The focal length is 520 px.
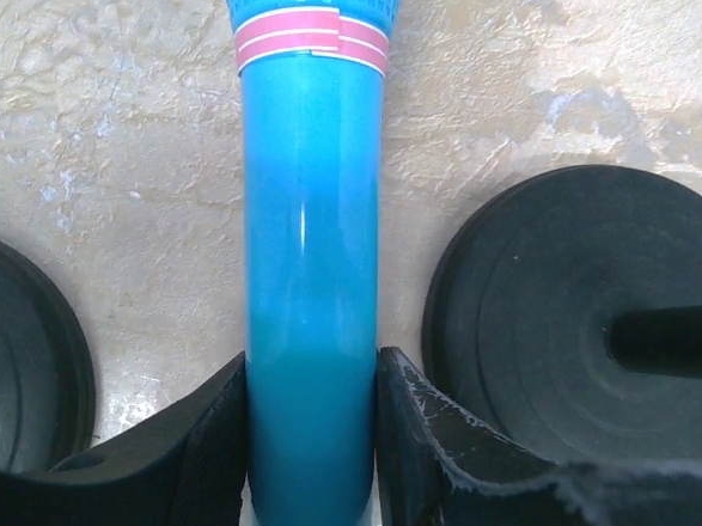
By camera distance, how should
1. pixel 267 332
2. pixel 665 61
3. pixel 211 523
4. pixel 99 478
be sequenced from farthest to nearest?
pixel 665 61 → pixel 267 332 → pixel 211 523 → pixel 99 478

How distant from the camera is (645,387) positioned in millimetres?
142

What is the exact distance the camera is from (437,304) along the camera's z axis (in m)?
0.150

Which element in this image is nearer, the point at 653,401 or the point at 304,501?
the point at 304,501

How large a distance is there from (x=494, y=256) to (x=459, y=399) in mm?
41

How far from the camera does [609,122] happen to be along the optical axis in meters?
0.173

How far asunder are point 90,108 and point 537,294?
0.148 meters

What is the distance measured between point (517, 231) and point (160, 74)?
0.122 meters

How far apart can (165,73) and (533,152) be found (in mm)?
122

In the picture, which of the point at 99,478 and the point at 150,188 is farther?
the point at 150,188

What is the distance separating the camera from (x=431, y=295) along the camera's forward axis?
0.156m

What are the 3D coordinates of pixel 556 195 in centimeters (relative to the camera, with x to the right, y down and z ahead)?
(6.1, -2.0, 15.1)

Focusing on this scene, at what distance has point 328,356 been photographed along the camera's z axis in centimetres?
11.7

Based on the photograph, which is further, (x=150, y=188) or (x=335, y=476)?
(x=150, y=188)

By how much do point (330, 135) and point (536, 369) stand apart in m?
0.084

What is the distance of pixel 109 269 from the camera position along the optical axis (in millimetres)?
155

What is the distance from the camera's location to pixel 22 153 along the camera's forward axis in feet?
0.520

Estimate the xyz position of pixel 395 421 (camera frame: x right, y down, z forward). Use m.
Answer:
(0.009, 0.033, 0.107)

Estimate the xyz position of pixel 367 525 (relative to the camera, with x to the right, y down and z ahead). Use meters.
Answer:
(0.004, 0.068, 0.132)

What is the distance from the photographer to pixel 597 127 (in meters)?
0.173

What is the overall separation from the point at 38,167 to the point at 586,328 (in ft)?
0.557

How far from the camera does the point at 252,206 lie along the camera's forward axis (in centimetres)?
11.9

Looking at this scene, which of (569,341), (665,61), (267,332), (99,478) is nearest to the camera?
(99,478)
